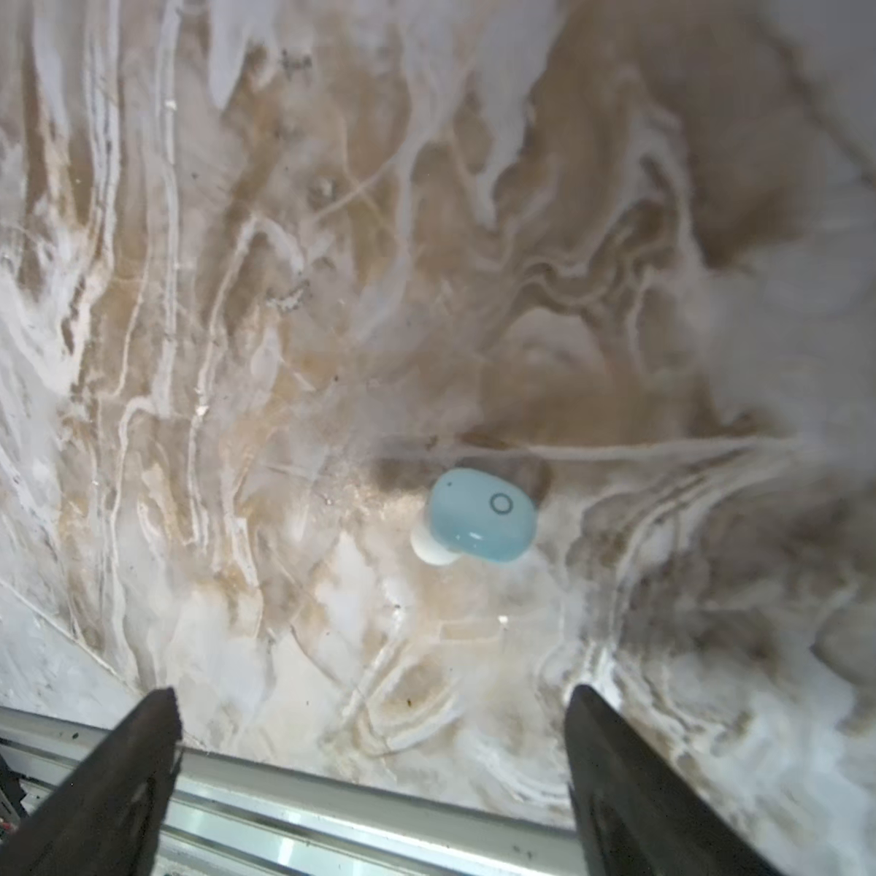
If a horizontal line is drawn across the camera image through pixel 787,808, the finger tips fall above it.
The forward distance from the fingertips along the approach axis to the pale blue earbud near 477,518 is 1.5 cm.
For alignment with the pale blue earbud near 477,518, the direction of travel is right.
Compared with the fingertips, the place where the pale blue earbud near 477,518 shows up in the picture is higher.
